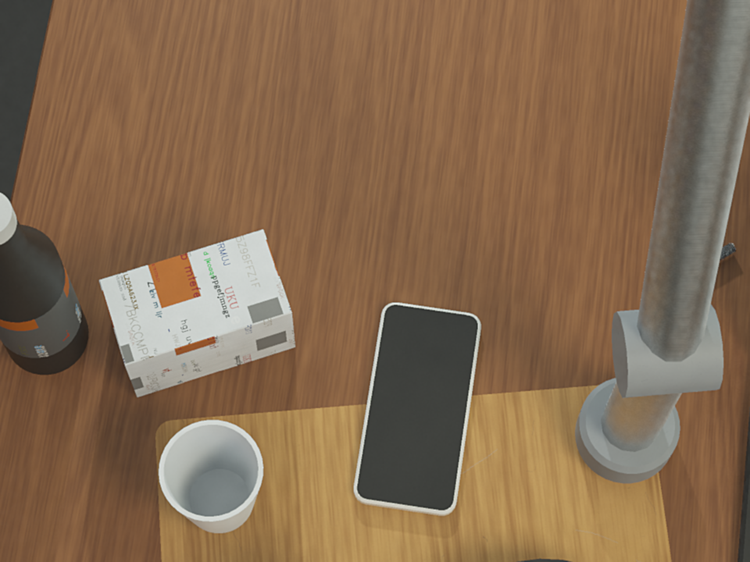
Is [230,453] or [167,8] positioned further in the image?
[167,8]

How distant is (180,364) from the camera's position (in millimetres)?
1291

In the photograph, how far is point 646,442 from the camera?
49.72 inches

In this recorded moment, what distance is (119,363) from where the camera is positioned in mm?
1336

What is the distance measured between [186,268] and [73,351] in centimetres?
10.8

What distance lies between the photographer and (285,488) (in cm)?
130.5

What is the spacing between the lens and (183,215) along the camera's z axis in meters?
1.375

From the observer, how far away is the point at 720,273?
1363 millimetres

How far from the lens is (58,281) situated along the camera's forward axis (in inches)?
47.84

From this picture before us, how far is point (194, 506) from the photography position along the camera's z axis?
1.296 m

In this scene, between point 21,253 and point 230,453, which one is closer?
point 21,253

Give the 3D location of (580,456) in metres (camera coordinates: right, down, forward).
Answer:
(0.144, 0.123, 1.310)

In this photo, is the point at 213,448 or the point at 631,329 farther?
the point at 213,448

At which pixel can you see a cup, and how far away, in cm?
(212, 474), 130.4 cm

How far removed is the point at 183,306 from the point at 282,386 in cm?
10.5

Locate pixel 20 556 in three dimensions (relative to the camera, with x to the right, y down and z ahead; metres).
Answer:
(-0.243, 0.190, 1.287)

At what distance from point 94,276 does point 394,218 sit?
223mm
